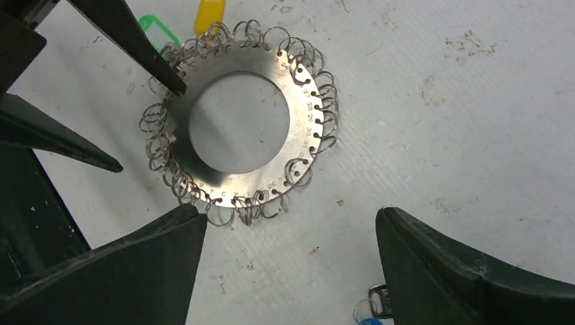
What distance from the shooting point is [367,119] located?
295 millimetres

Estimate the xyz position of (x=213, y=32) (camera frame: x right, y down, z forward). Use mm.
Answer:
(-63, -112, 325)

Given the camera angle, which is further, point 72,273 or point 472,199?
point 472,199

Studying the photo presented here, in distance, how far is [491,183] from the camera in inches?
10.72

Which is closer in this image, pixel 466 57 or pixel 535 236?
pixel 535 236

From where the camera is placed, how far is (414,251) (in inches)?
4.02

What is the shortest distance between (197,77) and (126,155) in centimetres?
9.2

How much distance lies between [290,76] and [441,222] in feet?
0.541

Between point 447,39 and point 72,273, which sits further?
point 447,39

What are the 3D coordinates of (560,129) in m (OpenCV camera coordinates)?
(0.202, -0.025, 0.269)

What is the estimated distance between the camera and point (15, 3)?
0.185m

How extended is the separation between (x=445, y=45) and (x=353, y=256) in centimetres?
18.1

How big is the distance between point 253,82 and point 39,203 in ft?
0.725

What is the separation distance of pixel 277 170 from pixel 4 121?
0.179 metres

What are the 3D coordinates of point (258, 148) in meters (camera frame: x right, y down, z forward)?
(-0.023, -0.012, 0.309)

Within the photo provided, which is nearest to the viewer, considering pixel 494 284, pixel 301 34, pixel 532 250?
pixel 494 284

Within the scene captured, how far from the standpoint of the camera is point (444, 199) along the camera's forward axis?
0.908 ft

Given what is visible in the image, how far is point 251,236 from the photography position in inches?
11.78

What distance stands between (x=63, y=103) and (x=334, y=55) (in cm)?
25.1

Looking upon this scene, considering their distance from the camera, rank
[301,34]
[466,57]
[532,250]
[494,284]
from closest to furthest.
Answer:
[494,284] → [532,250] → [466,57] → [301,34]

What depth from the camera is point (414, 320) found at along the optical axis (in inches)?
4.07

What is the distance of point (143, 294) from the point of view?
0.307 ft

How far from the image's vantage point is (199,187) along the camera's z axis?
0.310 m
